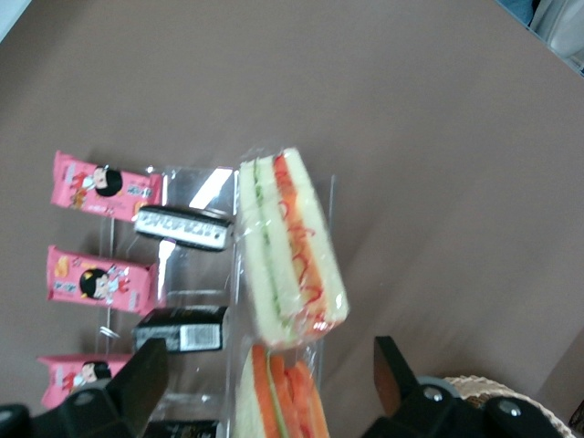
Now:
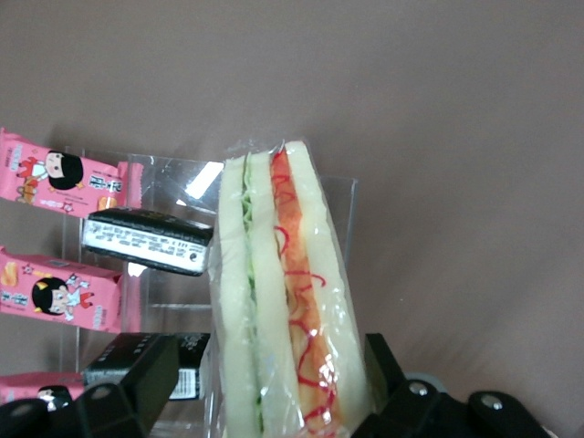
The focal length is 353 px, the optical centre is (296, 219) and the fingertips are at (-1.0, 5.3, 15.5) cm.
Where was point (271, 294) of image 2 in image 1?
[279, 241]
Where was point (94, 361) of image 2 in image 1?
[139, 323]
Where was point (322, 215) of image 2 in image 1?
[311, 194]
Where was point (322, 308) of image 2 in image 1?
[313, 248]
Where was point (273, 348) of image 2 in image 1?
[282, 271]
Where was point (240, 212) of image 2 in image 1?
[254, 195]
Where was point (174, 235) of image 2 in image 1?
[203, 220]
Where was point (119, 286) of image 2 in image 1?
[150, 274]
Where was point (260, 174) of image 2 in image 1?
[266, 171]
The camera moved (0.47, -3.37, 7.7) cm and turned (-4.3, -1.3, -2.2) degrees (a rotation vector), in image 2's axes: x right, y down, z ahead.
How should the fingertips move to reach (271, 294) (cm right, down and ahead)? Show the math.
Match in image 1: (279, 241)
Lens distortion: small
With the camera's turn undone = (279, 241) rotated by (4.3, 1.3, 2.2) degrees = (287, 214)
Disparity in y = 214 - 294 = -80 px
Pixels from centre = 214 - 219 = -5 px
Depth = (focal length · move down - pixels from centre · move ahead) / disparity = (353 · (-3.37) - (-5) · 7.7) / (-80) = (-1189.61 - (-38.5)) / (-80) = -1151.11 / (-80) = 14.4 cm
Right of the camera = (x - centre x) · depth / focal length = (271 - 296) · 14.4 / 353 = -1.0 cm
Down from the camera = (y - centre y) · depth / focal length = (294 - 219) · 14.4 / 353 = 3.1 cm
From the fingertips = (right, down, depth) - fingertips = (-1.0, 3.1, 14.4) - (-1.0, 5.3, 15.5) = (0.0, -2.2, -1.1) cm
Would closing now pinch that exact spot? no
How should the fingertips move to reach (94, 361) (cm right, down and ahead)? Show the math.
Match in image 1: (139, 323)
Lens distortion: small
With the camera's turn undone = (139, 323) rotated by (4.3, 1.3, 2.2) degrees = (148, 288)
Disparity in y = 288 - 361 = -73 px
Pixels from centre = 288 - 219 = 69 px
Depth = (focal length · move down - pixels from centre · move ahead) / disparity = (353 · (-3.37) - 69 · 7.7) / (-73) = (-1189.61 - 531.3) / (-73) = -1720.91 / (-73) = 23.6 cm
Right of the camera ≈ -13.7 cm
Down from the camera ≈ 9.7 cm
From the fingertips = (right, down, depth) - fingertips = (-13.7, 9.7, 23.6) - (-1.0, 5.3, 15.5) = (-12.7, 4.4, 8.1) cm
Would closing now pinch that exact spot? no
